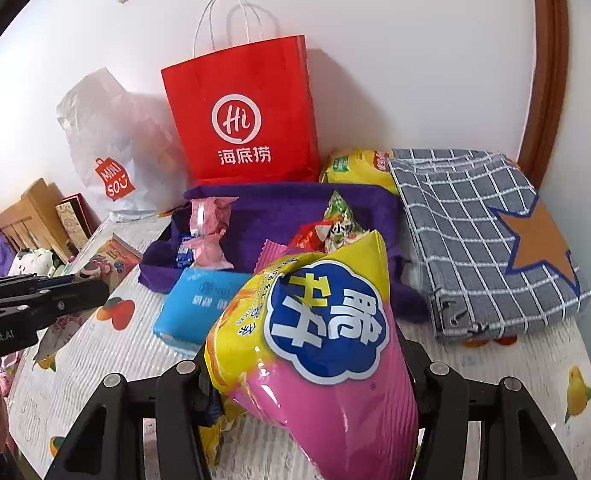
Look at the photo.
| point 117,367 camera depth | 0.246 m |
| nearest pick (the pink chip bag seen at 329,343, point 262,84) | the pink chip bag seen at 329,343 |
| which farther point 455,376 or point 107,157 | point 107,157 |
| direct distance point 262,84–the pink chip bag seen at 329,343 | 0.364 m |
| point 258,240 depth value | 0.381 m |
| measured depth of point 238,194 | 0.453 m |
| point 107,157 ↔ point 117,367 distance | 0.358 m |
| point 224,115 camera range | 0.370 m |
